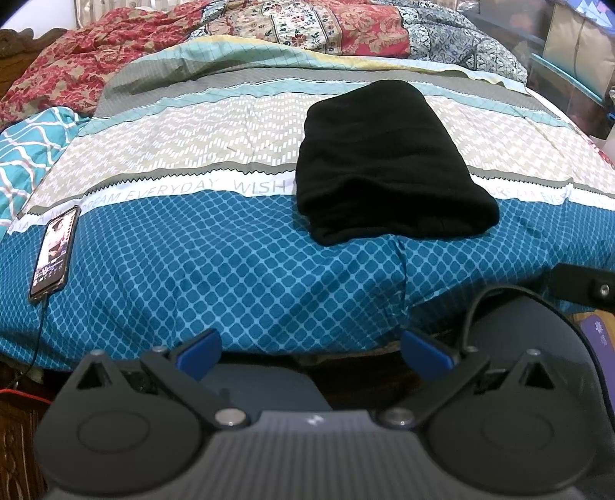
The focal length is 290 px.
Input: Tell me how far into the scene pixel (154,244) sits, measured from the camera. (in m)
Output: approximately 0.255 meters
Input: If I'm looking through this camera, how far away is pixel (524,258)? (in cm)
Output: approximately 24.7 centimeters
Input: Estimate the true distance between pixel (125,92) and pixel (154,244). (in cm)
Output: approximately 68.2 centimeters
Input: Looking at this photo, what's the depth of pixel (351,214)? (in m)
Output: approximately 0.256 meters
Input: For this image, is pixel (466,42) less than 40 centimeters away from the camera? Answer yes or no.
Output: no
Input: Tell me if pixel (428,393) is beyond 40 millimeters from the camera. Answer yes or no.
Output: yes
